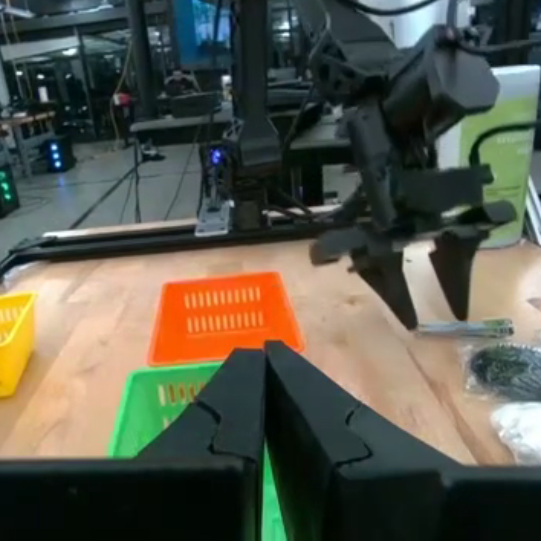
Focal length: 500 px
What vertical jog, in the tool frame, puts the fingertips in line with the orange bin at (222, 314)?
15.1 centimetres down

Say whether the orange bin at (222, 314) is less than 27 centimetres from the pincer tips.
no

